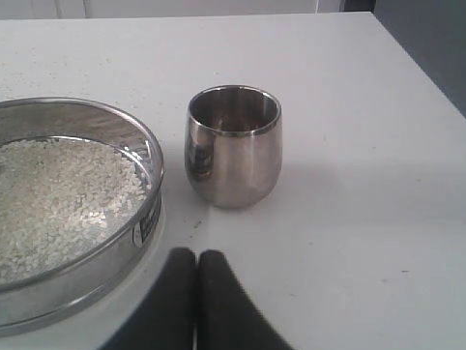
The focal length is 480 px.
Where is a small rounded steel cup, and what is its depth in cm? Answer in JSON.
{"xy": [233, 146], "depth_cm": 32.2}
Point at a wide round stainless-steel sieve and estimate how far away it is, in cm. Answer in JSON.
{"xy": [81, 284], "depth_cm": 27.9}
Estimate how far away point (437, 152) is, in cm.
41.7
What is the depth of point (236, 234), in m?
0.345
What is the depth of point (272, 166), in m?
0.351
